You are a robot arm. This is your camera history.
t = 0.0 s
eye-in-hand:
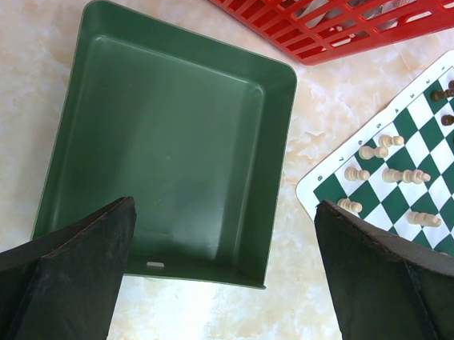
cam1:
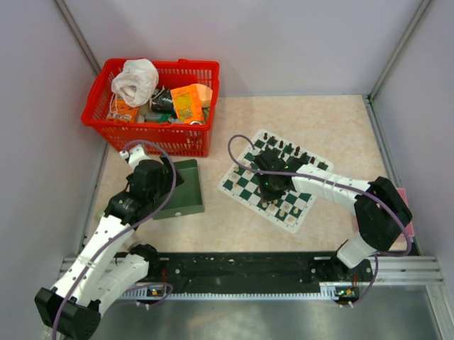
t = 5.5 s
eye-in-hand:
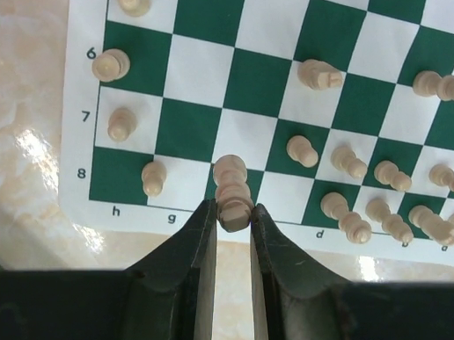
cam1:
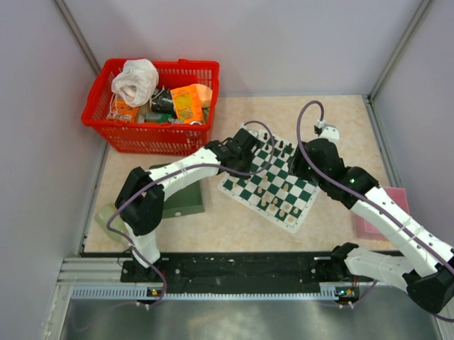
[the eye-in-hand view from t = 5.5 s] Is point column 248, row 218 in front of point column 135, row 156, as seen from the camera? yes
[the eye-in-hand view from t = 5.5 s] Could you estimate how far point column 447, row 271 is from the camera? 11.4 in
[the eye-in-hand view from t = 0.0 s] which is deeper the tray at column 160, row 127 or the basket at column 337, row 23 the tray
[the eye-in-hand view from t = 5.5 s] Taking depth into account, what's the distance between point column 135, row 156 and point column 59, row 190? 2.1 in
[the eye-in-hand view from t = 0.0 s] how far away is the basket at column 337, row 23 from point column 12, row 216 12.3 in
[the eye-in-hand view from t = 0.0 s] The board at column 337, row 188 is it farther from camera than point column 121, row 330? yes
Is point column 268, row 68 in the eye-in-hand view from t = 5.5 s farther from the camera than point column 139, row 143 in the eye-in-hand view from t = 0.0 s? no
